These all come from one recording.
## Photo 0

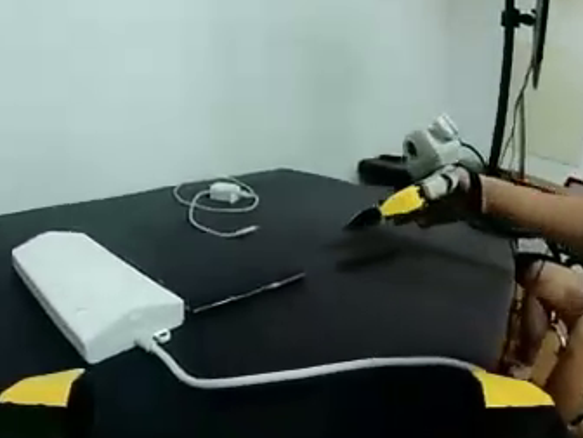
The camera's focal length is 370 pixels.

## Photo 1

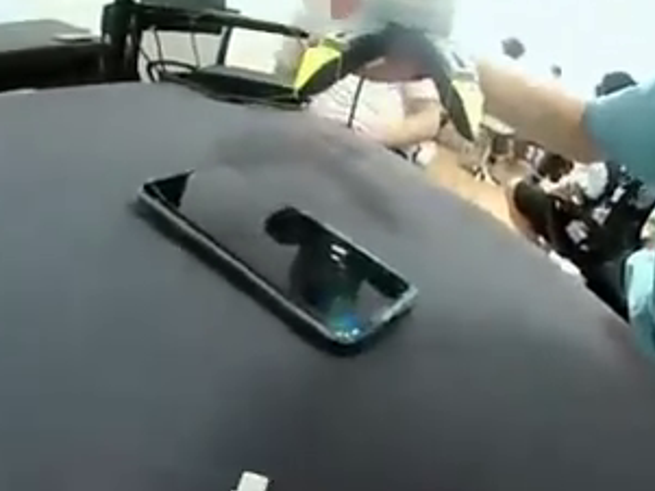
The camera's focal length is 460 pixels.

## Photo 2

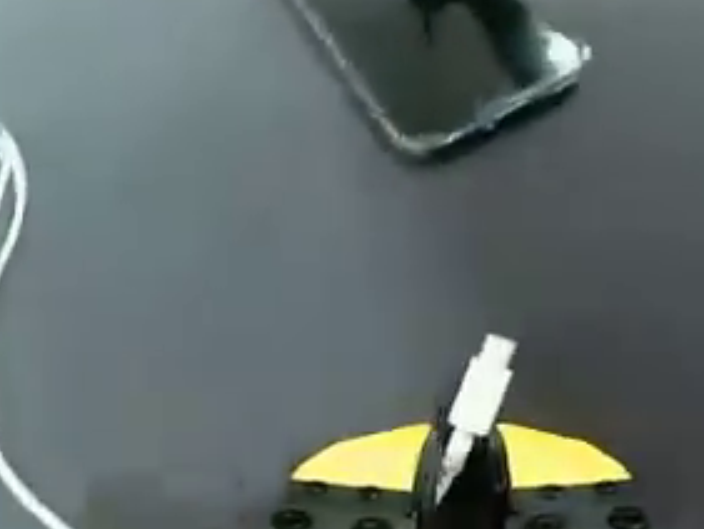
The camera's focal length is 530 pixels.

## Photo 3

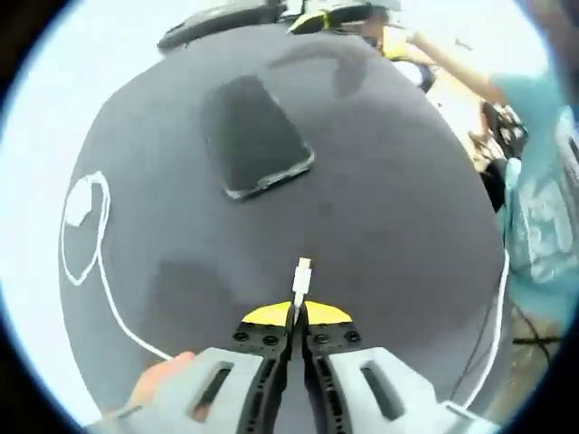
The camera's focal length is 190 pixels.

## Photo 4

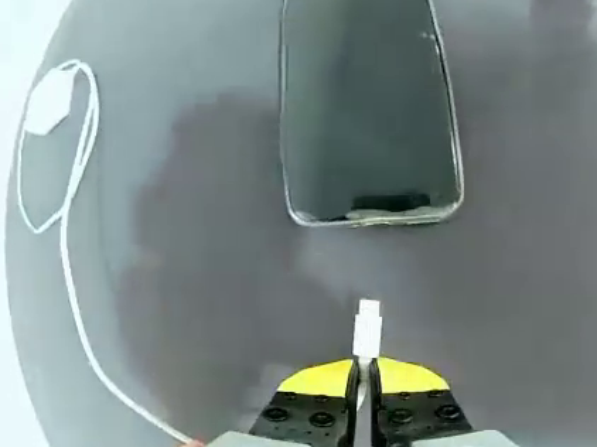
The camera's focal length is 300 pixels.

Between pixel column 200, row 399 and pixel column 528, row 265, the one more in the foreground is pixel column 528, row 265.
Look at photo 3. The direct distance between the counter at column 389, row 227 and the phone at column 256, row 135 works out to 13.7 cm.
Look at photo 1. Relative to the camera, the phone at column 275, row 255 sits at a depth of 23.7 cm.
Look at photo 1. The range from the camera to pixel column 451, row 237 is 34.5 cm.
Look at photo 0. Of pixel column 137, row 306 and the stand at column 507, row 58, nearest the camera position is pixel column 137, row 306.
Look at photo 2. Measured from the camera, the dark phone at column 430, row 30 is 18.6 cm away.
